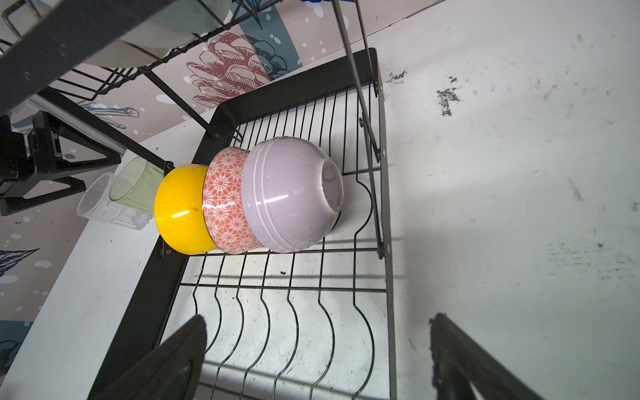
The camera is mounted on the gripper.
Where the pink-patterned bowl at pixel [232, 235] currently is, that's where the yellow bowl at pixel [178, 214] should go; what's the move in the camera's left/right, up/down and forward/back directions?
Right 6.7 cm / down 1.8 cm / back 2.3 cm
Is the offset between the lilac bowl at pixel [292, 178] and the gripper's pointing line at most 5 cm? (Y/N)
Y
